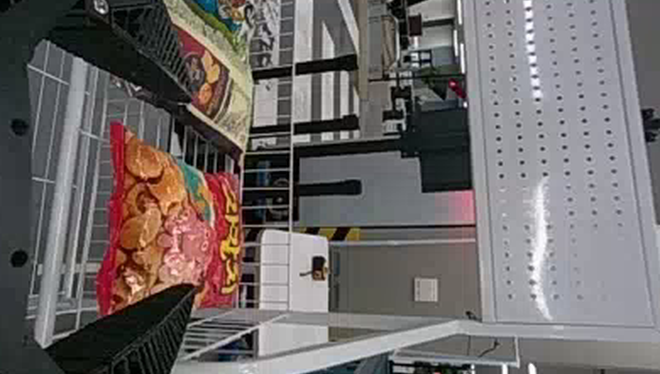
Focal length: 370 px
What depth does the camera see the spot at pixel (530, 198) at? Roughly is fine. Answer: Its depth is about 0.44 meters.
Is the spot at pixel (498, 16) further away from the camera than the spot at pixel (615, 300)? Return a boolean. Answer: True
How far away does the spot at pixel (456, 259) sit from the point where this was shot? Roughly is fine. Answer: Depth: 1.98 meters.
